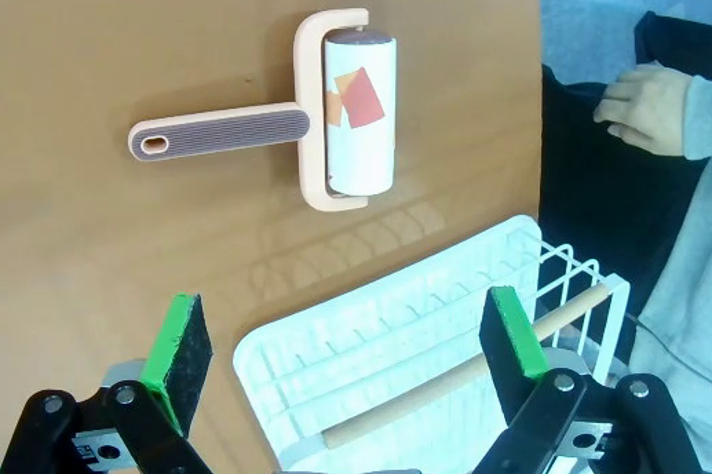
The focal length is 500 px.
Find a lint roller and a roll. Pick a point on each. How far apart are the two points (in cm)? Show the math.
Lint roller: at (340, 116), depth ~ 30.9 cm
Roll: at (358, 57), depth ~ 29.0 cm
Gap in the image plane ~ 3.5 cm
Depth gap = 30.9 - 29.0 = 1.9 cm
Distance = sqrt(gap in the image plane**2 + depth gap**2) = sqrt(3.5**2 + 1.9**2) = 4.0 cm
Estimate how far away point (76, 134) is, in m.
0.278
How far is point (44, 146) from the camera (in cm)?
27.1
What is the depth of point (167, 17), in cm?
27.7
